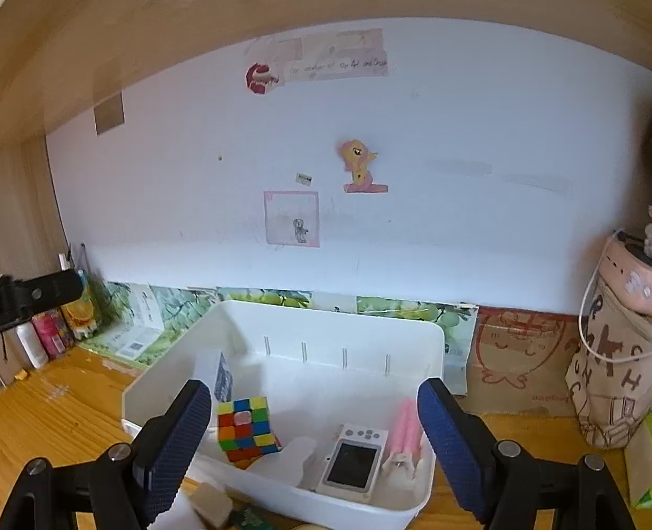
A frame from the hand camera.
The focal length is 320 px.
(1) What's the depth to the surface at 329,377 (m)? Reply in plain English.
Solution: About 0.418 m.
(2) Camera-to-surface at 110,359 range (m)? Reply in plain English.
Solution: Close to 0.473 m.
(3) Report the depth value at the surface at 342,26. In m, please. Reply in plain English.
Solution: The surface at 342,26 sits about 0.291 m away.
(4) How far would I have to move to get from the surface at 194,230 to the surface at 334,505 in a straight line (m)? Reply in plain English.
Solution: Approximately 0.399 m.
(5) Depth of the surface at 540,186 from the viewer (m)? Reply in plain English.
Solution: It's 0.300 m away.
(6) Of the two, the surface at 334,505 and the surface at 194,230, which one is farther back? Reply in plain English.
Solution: The surface at 194,230, I'd say.
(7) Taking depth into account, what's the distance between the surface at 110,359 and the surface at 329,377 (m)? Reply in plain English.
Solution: Roughly 0.398 m in a straight line.
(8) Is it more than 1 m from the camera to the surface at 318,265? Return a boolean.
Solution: false
